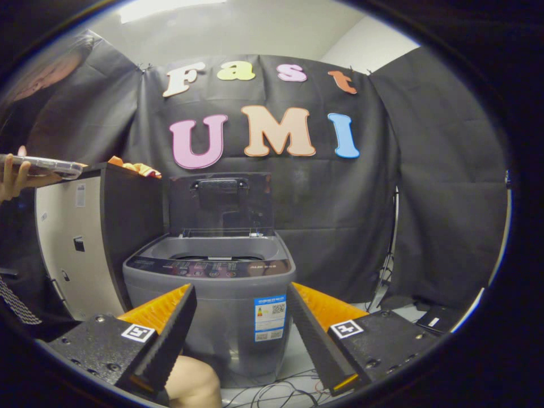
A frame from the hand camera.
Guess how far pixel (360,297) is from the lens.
94.7 cm
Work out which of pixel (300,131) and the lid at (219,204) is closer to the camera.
the lid at (219,204)
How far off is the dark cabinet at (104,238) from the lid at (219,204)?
36.6 cm
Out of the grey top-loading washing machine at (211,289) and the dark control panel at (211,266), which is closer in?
the grey top-loading washing machine
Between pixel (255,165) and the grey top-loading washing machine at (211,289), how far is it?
66.1 cm
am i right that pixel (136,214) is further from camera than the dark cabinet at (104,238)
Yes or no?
yes
